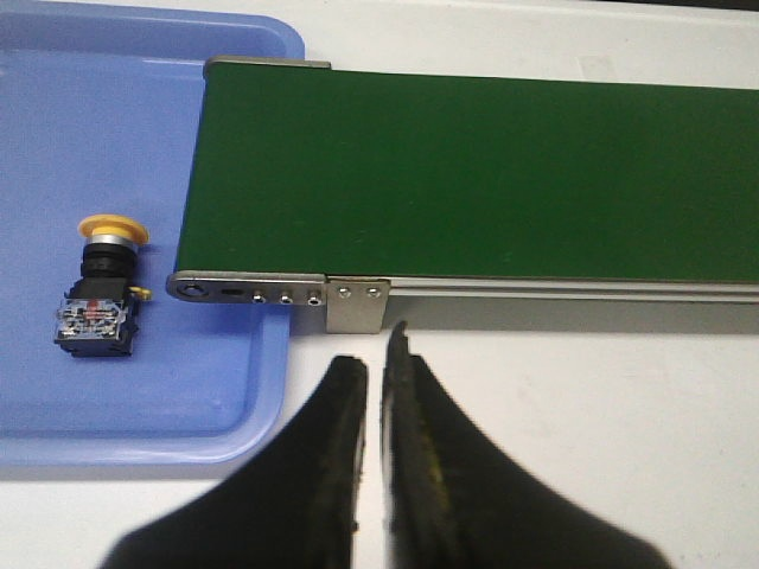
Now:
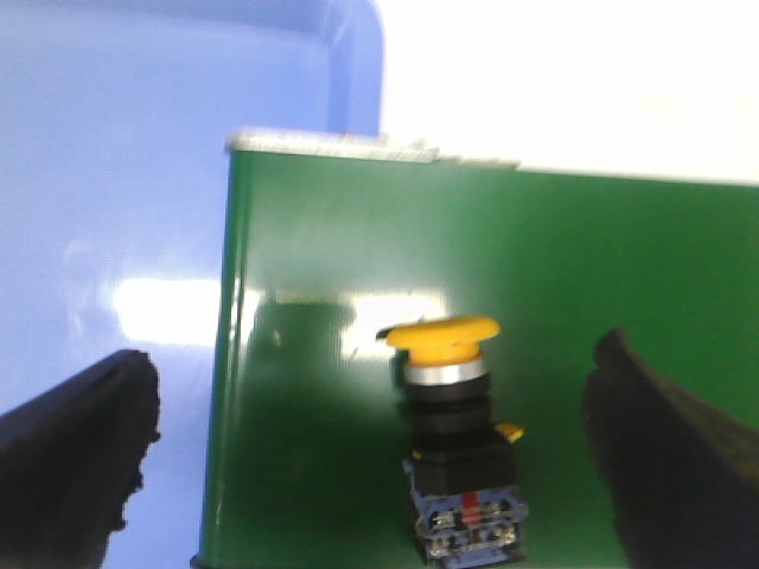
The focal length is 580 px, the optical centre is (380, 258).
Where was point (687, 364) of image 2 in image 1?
[505, 165]
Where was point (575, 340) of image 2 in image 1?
[430, 153]
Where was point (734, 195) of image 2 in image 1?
[522, 81]
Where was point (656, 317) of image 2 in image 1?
[481, 141]
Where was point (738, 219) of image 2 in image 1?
[526, 93]
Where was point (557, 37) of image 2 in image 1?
[427, 57]
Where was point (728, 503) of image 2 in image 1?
on the gripper
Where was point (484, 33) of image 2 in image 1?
[380, 56]
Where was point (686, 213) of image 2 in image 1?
[493, 90]
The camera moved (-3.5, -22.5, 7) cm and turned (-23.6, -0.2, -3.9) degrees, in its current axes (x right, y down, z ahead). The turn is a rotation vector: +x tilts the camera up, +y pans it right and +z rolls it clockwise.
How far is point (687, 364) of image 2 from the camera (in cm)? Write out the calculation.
Same point in image 1: (505, 165)
Lens distortion: small
Without the rotation = (505, 165) rotated by (23.6, 0.2, 3.9) degrees = (545, -103)
Shift in y = -103 - 364 = -467 px
Pixels from centre = -103 - 258 = -361 px
Depth = (focal length × move down - pixels from centre × move ahead) / shift = (580 × (-22.5) - (-361) × 7) / (-467) = (-13050 - (-2527)) / (-467) = -10523 / (-467) = 22.5 cm
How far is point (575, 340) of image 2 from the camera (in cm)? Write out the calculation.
Same point in image 1: (430, 153)
Lens distortion: small
Without the rotation = (430, 153) rotated by (23.6, 0.2, 3.9) degrees = (459, -126)
Shift in y = -126 - 340 = -466 px
Pixels from centre = -126 - 258 = -384 px
Depth = (focal length × move down - pixels from centre × move ahead) / shift = (580 × (-22.5) - (-384) × 7) / (-466) = (-13050 - (-2688)) / (-466) = -10362 / (-466) = 22.2 cm
